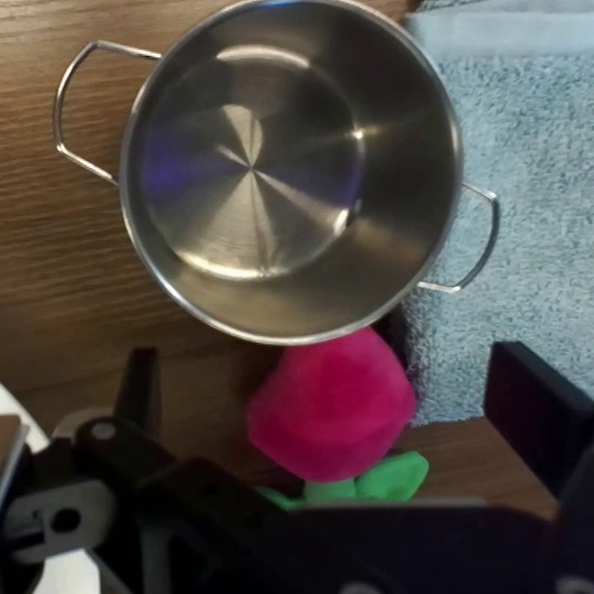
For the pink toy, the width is 2.2 inches.
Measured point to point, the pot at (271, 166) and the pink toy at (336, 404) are 3.6 inches apart.
